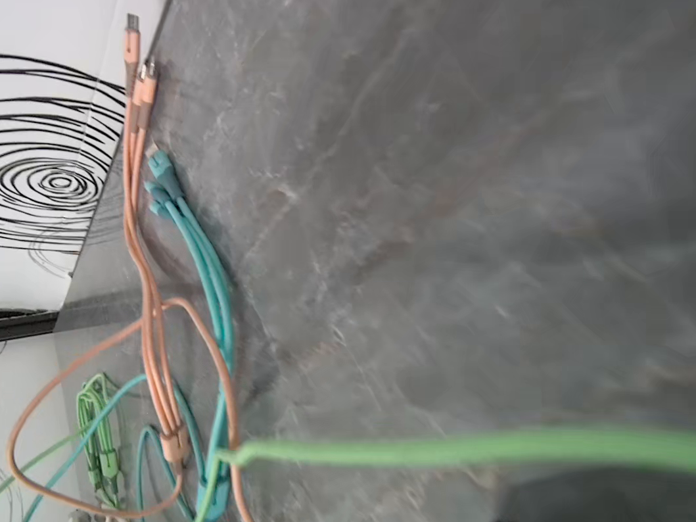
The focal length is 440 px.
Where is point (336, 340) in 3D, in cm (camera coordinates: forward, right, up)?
(13.6, -0.5, -2.3)

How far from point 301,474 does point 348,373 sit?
50mm

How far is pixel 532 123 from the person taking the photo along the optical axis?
91 mm

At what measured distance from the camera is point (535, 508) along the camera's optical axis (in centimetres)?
9.5

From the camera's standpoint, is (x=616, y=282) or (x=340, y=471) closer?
(x=616, y=282)

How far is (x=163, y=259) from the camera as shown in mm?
240

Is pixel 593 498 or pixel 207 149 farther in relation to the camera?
pixel 207 149

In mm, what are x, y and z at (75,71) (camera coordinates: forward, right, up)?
(282, -186, 121)

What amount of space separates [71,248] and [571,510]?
1.894ft

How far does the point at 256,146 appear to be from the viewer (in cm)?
16.1

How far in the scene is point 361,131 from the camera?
0.401 ft

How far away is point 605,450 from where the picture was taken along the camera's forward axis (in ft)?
0.278

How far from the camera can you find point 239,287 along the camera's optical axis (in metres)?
0.178

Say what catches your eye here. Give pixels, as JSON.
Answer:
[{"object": "green cord", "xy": [614, 450]}]

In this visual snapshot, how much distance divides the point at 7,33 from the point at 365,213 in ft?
0.869

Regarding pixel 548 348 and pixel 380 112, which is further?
pixel 380 112

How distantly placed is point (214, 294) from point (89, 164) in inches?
11.23

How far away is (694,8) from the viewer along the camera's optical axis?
7.4 centimetres
